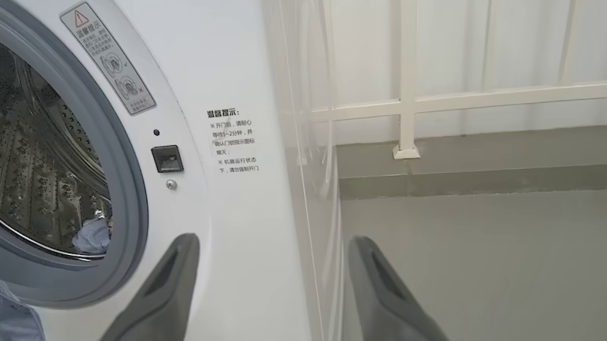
- Pixel (301, 195) is how far from the camera, in millimetres? Just the number.
= 294
- Is the camera more than 800 millimetres away from pixel (515, 212)?
= yes
- Say the depth of pixel (104, 13). Answer in millimetres. Just the number.
= 233
- how far pixel (398, 251) from pixel (515, 212)
Answer in millimetres. Just the number.
= 331
- Distance of pixel (21, 231) relative to pixel (165, 236), in millimetres? Just the number.
= 279
- Under 630 millimetres from the camera, pixel (398, 251)?
= no
- From the camera's point of view, is pixel (21, 231) more than 300 millimetres away?
= yes
